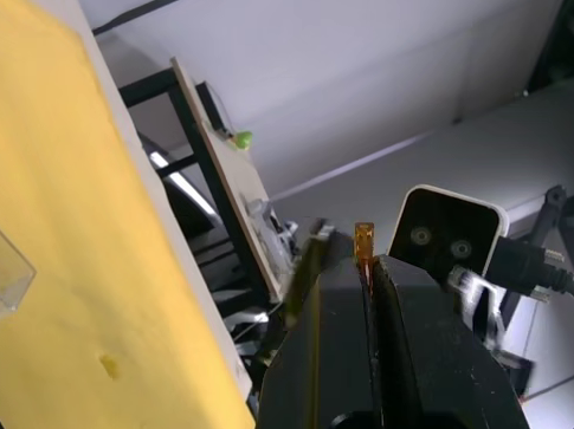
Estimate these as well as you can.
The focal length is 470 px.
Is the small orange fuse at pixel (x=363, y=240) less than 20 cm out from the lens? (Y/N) Y
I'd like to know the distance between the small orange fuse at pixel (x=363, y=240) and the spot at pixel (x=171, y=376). 37.5 cm
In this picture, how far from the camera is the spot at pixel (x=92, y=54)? 68.9 cm
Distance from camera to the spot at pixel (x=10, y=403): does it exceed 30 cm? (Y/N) N
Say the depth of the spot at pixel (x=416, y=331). 6.7 cm
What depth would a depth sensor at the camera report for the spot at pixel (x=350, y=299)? 7.4 cm
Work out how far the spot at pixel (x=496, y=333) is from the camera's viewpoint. 18.6 cm
